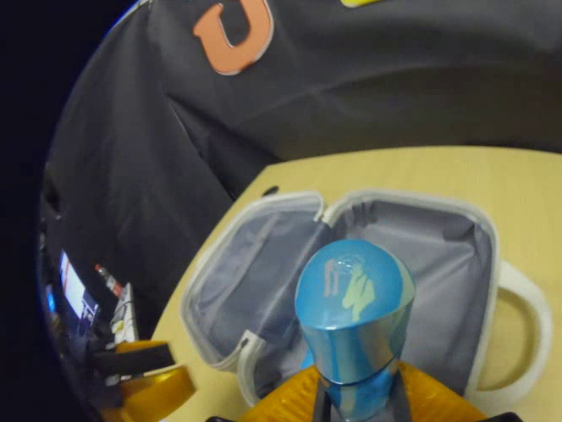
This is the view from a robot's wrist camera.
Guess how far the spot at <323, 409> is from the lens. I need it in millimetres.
82 millimetres
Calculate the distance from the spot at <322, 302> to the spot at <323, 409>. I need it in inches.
2.5 inches
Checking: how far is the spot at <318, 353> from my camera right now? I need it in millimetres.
80 millimetres
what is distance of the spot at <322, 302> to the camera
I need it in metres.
0.075 metres
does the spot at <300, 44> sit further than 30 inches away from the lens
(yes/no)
no
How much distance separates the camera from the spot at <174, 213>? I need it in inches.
32.1 inches
